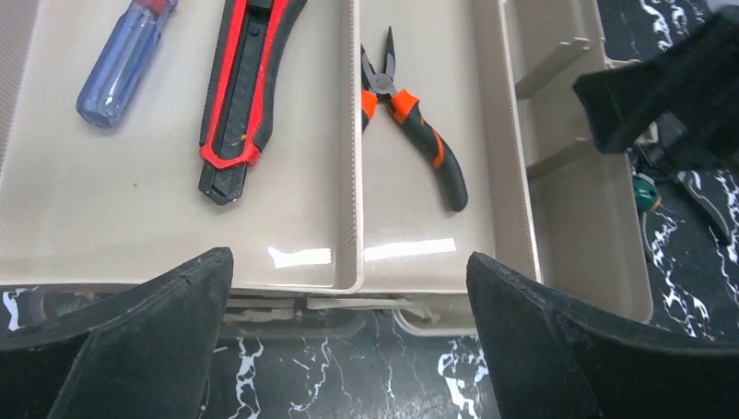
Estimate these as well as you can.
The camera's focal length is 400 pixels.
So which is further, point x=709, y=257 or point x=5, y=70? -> Farther: point x=709, y=257
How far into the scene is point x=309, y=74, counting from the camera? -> Its depth is about 21.4 centimetres.
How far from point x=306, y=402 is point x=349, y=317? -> That's roughly 8.3 centimetres.
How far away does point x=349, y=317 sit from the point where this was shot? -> About 37.7 centimetres from the camera.
